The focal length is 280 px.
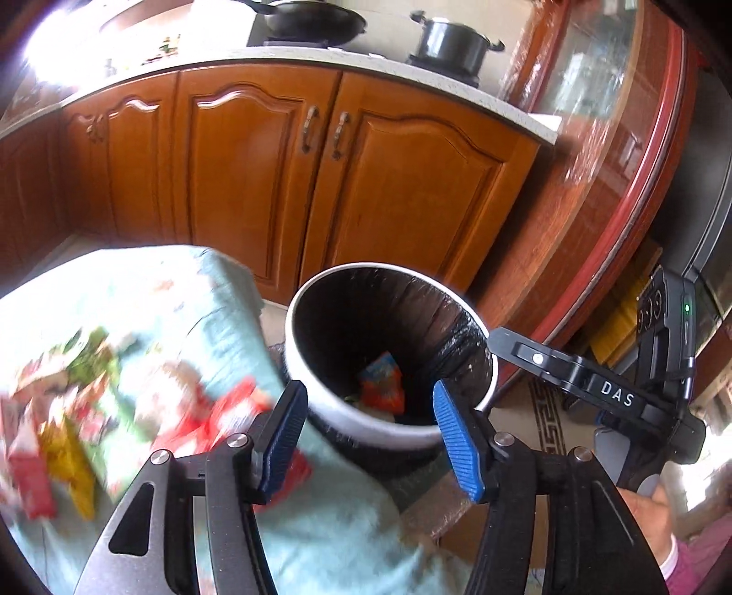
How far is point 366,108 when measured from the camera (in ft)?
1.573

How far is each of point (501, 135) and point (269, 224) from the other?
0.601 m

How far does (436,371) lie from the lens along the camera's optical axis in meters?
0.338

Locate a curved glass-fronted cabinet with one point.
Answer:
[607,137]

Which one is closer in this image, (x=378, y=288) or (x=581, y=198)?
(x=378, y=288)

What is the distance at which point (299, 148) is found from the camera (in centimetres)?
54.9

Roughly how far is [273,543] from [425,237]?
0.663m

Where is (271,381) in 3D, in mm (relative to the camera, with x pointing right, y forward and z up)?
(-75, 205, -51)

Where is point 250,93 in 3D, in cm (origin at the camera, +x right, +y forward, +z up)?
(-27.1, 45.9, 49.9)

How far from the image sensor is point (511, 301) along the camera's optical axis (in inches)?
25.44

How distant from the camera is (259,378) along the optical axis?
0.200 m

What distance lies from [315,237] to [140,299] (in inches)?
20.79

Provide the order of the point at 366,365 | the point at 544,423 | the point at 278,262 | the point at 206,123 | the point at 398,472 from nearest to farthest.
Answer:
1. the point at 398,472
2. the point at 366,365
3. the point at 206,123
4. the point at 278,262
5. the point at 544,423

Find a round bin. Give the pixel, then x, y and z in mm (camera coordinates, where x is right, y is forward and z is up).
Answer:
[470, 320], at (112, 303, -8)

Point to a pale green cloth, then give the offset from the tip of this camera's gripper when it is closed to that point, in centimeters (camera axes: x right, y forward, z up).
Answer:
[192, 311], offset (-16.1, 9.3, 3.6)

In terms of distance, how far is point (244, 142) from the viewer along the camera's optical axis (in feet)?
1.776

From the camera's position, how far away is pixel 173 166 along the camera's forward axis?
0.582 m

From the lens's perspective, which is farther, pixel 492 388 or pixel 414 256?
pixel 414 256

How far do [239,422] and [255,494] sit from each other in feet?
0.199

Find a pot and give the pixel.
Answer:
[452, 41]

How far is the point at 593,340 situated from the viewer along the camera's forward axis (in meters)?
0.806

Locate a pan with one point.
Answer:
(315, 21)
